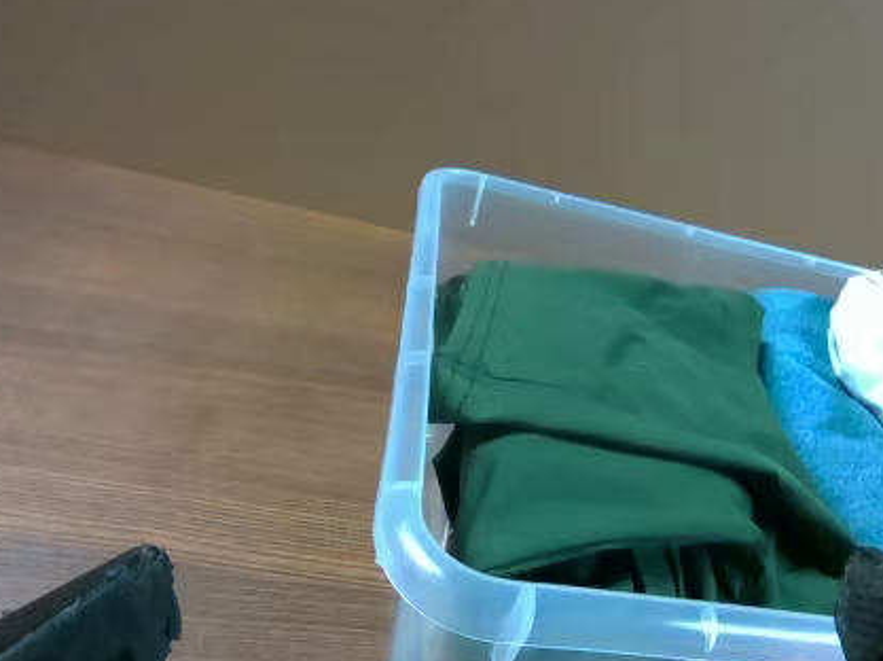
### What left-right shift would put the TCP in line with the green garment at <606, 382>? In inches, please. Format: JSON Positive means left.
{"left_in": -1.2}

### Would moving the gripper 2 inches in its pointing direction leave it still before the green garment at <606, 382>? Format: JSON
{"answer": true}

